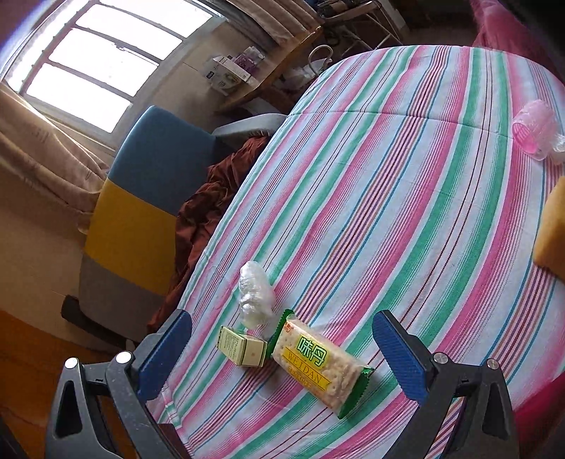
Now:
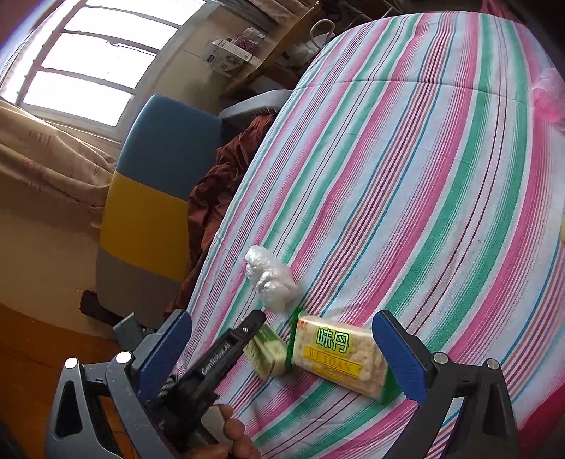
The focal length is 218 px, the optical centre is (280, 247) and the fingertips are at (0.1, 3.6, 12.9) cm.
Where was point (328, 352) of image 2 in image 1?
[305, 360]
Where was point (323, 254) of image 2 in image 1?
[308, 275]
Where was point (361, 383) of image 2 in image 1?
[325, 396]
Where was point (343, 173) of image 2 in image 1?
[330, 200]
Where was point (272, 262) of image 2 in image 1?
[261, 279]
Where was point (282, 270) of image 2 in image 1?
[269, 289]
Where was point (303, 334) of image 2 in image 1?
[287, 337]
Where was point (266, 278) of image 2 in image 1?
[254, 294]
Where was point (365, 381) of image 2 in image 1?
[329, 395]
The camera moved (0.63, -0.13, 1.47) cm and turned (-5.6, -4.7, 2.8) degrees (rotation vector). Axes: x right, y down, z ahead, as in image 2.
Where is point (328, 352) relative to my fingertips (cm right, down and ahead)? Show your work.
In image 1: (305, 360)
Lens distortion: too large to triangulate
Depth by eye: about 15.4 cm
Right of the camera: about 3.7 cm
Down from the camera: about 8.2 cm
Offset = (right, down, depth) - fingertips = (3.7, 8.2, 15.4) - (0.1, 3.6, 12.9) = (3.6, 4.6, 2.5) cm
Would closing now pinch that exact spot? no
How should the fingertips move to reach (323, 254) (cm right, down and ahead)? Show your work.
In image 1: (308, 275)
Lens distortion: small
With the camera's turn undone = (308, 275) rotated by (5.6, 4.7, -2.8) degrees = (327, 252)
Disparity in x = 327 - 323 = 4 px, too small to triangulate
Depth by eye: about 21.3 cm
Right of the camera = (x - centre x) * depth / focal length = (323 - 280) * 21.3 / 218 = 4.2 cm
Down from the camera = (y - centre y) * depth / focal length = (254 - 247) * 21.3 / 218 = 0.7 cm
Offset = (right, down, depth) - fingertips = (4.2, 0.7, 21.3) - (0.1, 3.6, 12.9) = (4.1, -2.9, 8.4) cm
Would closing now pinch that exact spot? no
